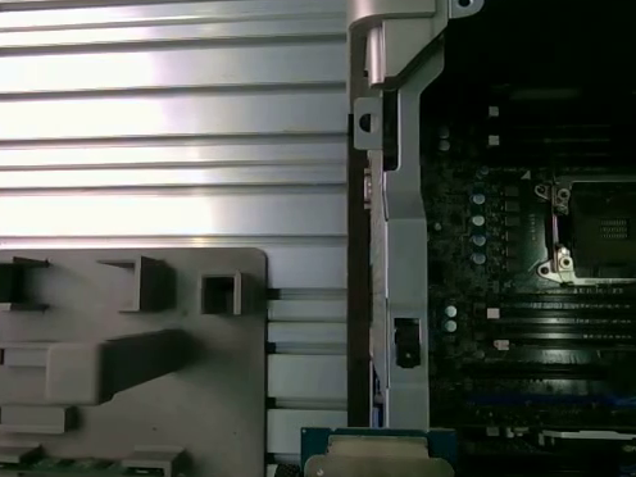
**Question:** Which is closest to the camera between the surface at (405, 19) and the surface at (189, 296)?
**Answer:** surface at (405, 19)

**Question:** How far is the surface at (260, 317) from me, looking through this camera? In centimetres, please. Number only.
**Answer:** 37.0

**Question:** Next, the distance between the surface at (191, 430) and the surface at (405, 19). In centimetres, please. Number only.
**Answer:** 30.2

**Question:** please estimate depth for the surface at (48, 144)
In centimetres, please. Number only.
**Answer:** 40.4

